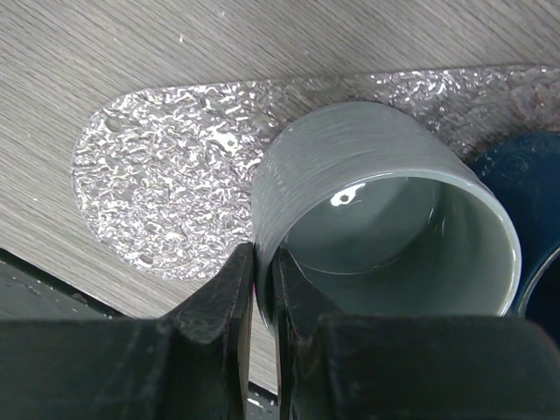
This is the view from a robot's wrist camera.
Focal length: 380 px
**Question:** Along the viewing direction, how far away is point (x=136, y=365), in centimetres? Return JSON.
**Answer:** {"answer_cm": 3.1}

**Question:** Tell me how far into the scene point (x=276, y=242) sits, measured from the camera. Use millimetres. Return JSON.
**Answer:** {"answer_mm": 124}

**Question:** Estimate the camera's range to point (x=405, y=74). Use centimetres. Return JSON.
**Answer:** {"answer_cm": 18.6}

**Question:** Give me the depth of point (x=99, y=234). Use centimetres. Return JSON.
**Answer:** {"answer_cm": 22.9}

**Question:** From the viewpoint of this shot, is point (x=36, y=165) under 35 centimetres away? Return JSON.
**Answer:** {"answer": true}

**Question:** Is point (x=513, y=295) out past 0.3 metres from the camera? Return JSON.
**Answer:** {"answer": false}

